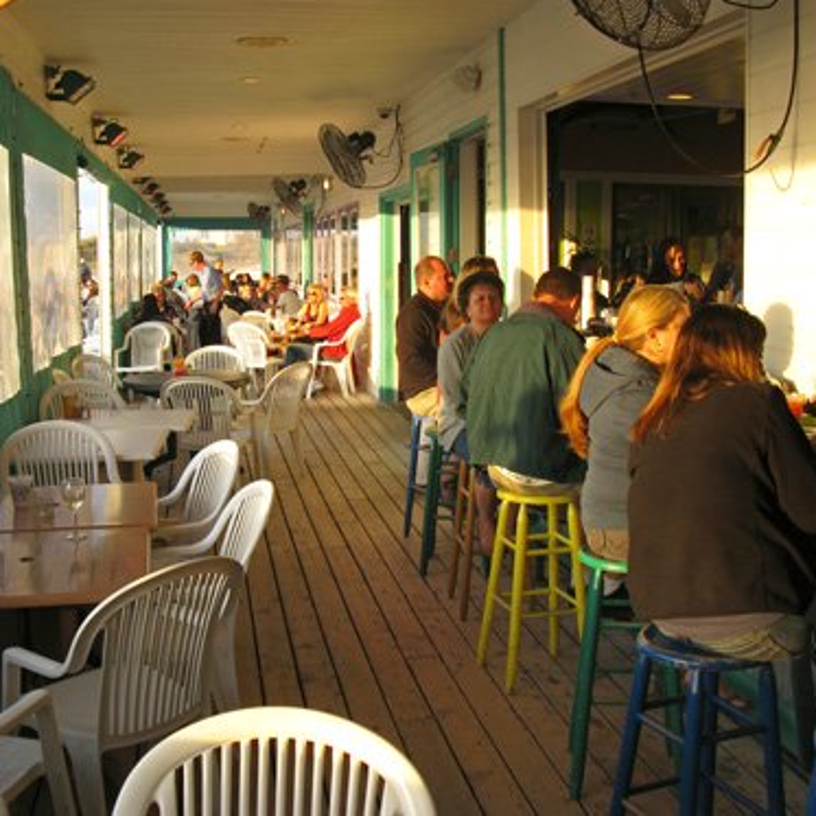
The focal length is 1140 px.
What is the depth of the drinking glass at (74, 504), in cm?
349.4
